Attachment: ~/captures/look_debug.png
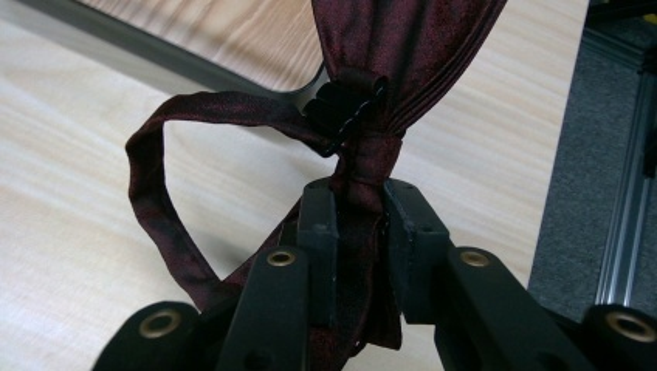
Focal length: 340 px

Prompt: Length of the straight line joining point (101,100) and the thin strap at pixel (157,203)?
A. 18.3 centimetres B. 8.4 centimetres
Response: B. 8.4 centimetres

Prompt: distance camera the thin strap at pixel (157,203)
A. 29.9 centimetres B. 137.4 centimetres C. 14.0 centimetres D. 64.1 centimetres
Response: C. 14.0 centimetres

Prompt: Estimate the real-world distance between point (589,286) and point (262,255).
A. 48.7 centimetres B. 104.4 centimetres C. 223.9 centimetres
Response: B. 104.4 centimetres

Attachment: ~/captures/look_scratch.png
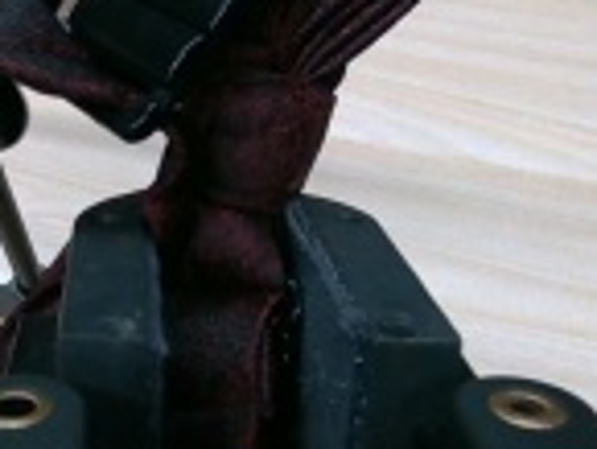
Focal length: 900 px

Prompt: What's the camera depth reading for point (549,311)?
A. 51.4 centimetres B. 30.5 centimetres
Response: B. 30.5 centimetres

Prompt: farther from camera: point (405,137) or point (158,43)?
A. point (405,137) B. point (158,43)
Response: A. point (405,137)

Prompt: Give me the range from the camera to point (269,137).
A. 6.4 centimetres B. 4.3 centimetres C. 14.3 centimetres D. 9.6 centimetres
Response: D. 9.6 centimetres

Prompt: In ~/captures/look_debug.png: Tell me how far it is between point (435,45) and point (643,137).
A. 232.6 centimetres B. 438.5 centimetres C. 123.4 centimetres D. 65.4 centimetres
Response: C. 123.4 centimetres

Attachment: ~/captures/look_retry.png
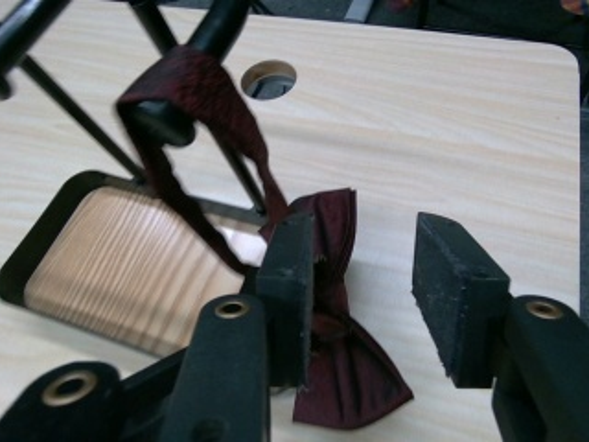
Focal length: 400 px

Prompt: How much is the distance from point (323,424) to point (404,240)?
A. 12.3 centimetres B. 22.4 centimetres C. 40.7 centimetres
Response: A. 12.3 centimetres

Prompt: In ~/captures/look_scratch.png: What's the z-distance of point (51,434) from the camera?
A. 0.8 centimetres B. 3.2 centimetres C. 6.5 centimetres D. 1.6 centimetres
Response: C. 6.5 centimetres

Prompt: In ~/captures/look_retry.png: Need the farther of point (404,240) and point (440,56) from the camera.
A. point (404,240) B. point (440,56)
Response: B. point (440,56)

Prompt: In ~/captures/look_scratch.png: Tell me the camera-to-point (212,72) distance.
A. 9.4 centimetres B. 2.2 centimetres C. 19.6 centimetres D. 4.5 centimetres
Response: A. 9.4 centimetres

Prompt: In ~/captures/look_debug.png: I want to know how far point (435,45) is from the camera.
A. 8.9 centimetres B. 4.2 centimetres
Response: A. 8.9 centimetres

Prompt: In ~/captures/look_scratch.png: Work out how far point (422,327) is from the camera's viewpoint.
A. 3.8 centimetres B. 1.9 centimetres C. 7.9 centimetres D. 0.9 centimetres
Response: C. 7.9 centimetres

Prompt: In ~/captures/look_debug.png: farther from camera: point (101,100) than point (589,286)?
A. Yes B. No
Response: B. No

